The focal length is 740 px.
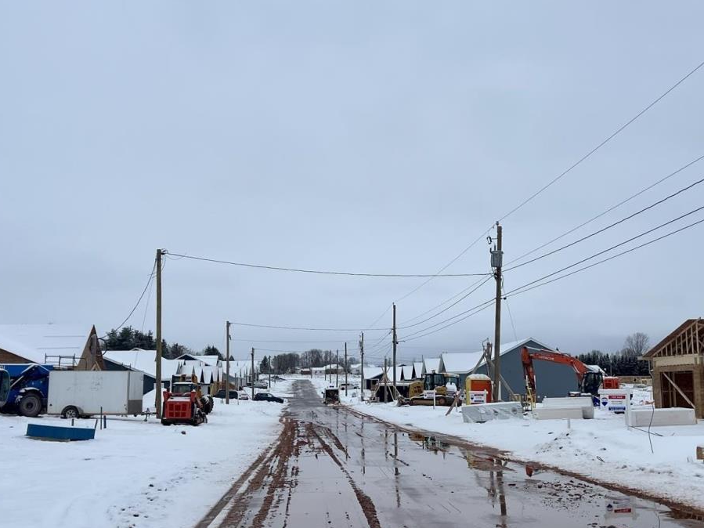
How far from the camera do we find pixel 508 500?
1294 centimetres

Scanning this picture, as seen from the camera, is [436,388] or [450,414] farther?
[436,388]

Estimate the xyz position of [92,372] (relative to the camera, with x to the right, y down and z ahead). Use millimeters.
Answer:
(-13774, 5856, 40657)

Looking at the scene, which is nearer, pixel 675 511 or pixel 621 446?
pixel 675 511

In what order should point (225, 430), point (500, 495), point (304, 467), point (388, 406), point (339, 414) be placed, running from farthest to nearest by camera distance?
point (388, 406) → point (339, 414) → point (225, 430) → point (304, 467) → point (500, 495)

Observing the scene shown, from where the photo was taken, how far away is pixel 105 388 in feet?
133

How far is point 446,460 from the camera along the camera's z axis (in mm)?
20678

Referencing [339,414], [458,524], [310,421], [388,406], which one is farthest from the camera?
[388,406]

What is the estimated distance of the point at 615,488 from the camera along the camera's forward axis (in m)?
14.5

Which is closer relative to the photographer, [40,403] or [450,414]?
[40,403]

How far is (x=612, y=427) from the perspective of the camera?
89.8 ft

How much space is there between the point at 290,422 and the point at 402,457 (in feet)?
79.0

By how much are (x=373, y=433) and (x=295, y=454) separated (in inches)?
412

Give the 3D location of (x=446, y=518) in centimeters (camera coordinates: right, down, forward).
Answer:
(147, 392, 1124)

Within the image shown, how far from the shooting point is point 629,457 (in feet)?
61.4

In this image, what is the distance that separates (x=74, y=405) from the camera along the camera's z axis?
3960cm

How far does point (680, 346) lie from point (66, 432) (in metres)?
27.3

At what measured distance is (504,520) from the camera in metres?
11.0

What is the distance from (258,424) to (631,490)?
30673 mm

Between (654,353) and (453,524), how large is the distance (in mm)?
29704

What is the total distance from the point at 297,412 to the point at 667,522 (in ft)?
168

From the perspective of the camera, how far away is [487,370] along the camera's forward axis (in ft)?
235

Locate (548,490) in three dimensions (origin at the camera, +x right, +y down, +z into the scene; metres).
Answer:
(3.85, 4.45, 14.20)
